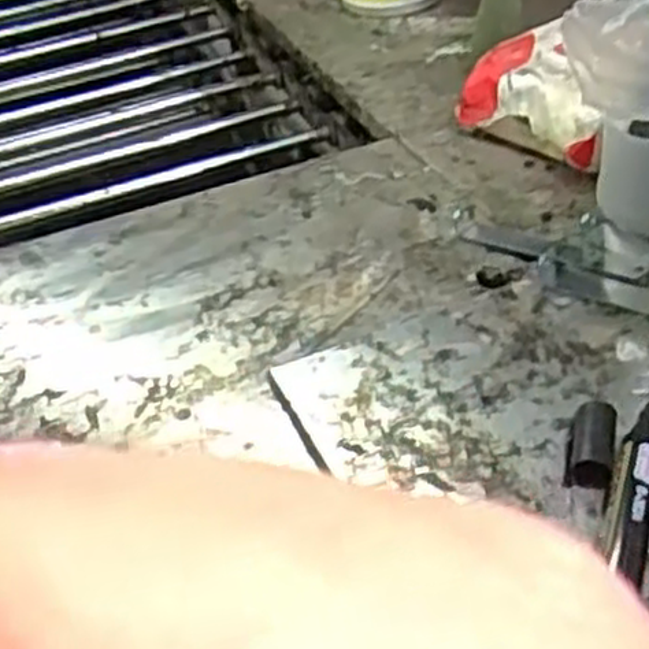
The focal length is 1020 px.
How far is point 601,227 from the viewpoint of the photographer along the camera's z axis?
551 mm

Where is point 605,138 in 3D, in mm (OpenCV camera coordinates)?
(159, -105, 579)

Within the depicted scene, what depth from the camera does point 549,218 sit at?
1.882 feet

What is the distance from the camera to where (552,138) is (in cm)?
60.6

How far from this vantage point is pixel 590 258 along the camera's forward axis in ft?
1.782

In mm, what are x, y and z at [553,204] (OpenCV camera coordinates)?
(131, -69, 585)

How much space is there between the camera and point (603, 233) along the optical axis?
55.1 cm

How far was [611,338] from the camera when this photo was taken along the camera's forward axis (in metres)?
0.480

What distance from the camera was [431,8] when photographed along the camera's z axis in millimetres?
867

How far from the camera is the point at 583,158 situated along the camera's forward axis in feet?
1.989

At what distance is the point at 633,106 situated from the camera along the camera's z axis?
1.230 ft
